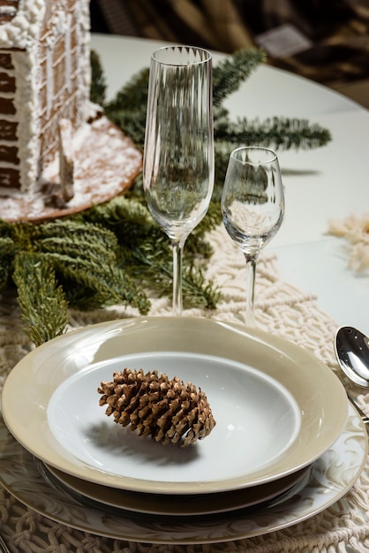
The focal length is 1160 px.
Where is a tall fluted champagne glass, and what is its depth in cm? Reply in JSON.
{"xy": [180, 147], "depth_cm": 83.3}
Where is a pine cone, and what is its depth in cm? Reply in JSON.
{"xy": [157, 406], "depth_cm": 71.8}
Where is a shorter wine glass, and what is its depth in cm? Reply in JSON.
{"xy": [252, 207], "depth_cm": 83.4}
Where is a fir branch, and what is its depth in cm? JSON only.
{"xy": [273, 132], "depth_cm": 123.5}
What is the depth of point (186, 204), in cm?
85.3
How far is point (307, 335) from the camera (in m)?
0.912
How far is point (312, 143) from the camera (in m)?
1.235
